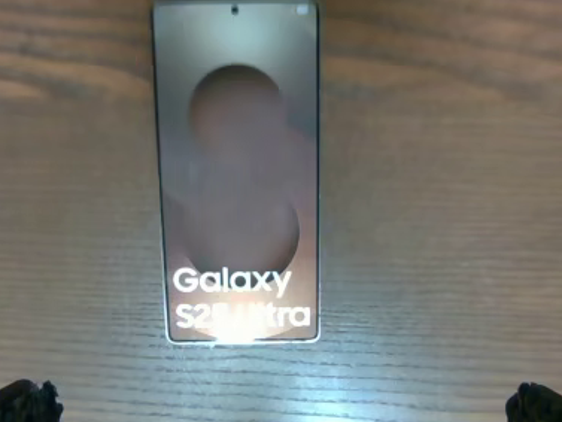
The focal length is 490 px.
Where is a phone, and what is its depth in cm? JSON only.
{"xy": [234, 43], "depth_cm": 21.6}
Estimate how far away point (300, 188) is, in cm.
23.1
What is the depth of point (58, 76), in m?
0.226
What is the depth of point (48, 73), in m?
0.226
